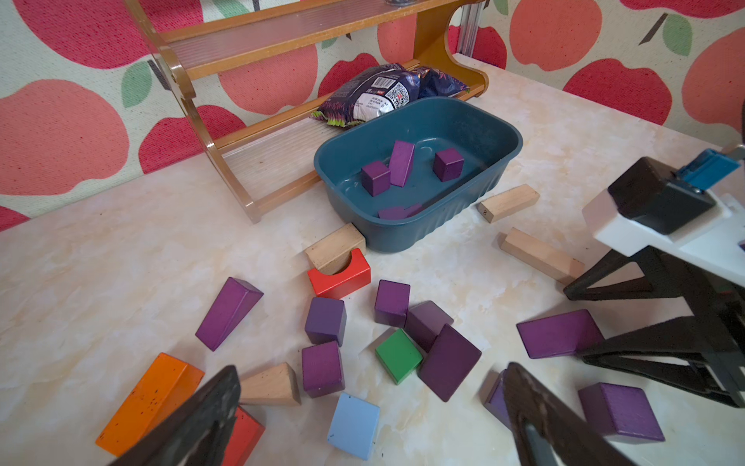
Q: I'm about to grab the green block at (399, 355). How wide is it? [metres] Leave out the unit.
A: 0.031
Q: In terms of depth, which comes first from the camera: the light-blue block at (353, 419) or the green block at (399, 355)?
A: light-blue block
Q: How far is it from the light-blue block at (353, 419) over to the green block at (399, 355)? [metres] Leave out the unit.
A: 0.058
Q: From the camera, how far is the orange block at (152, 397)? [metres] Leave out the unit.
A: 0.194
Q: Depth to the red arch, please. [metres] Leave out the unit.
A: 0.252
